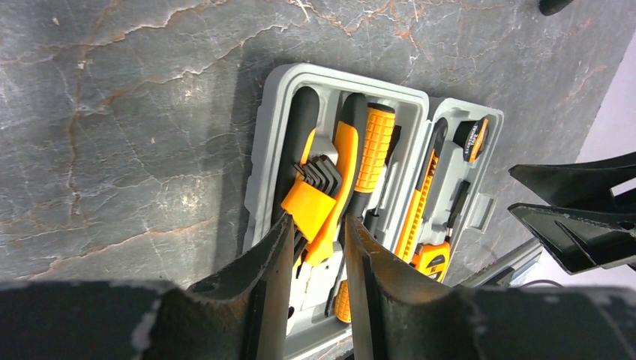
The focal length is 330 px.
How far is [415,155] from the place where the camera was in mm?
227

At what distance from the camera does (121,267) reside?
0.502ft

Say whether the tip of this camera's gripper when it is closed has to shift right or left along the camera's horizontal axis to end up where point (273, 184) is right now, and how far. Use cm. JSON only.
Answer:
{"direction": "left", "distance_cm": 2.3}

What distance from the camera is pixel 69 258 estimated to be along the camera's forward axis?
0.450 feet

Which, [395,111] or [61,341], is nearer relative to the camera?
[61,341]

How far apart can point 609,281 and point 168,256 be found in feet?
2.874

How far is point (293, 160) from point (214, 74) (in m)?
0.054

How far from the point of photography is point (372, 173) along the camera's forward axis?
0.662 ft

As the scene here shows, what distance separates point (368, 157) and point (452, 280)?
1.098 ft

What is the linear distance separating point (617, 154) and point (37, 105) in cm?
85.8

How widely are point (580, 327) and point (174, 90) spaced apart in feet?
0.490

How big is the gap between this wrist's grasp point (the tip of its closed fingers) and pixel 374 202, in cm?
8.7

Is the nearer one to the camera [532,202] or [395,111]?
[395,111]

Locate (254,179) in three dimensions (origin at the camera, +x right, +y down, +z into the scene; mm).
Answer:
(-36, -1, 168)

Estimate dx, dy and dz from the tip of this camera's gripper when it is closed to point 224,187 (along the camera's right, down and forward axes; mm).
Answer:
(-50, -15, 22)

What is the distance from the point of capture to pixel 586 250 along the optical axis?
0.282 m

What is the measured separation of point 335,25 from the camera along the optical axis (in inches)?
6.97

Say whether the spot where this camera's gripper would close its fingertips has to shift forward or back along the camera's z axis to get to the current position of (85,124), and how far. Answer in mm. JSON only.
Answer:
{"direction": "back", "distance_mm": 26}

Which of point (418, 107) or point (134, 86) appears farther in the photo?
point (418, 107)

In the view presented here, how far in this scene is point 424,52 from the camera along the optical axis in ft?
0.761

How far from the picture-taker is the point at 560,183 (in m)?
0.331

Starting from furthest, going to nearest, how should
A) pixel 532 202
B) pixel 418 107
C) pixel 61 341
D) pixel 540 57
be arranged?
pixel 532 202, pixel 540 57, pixel 418 107, pixel 61 341

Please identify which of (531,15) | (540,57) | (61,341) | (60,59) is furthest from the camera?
(540,57)

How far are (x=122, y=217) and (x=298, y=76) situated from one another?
102 mm

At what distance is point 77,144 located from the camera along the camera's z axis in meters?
0.124

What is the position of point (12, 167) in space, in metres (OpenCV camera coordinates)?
(-0.111, -0.005, 0.115)

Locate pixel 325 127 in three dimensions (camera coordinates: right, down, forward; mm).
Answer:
(1, -32, 189)
